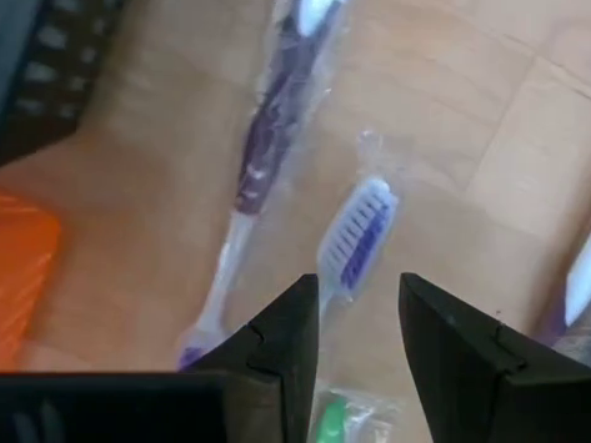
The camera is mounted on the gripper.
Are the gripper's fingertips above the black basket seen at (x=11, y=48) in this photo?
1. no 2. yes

1.

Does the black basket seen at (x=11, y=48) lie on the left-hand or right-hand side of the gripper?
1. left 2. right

1.

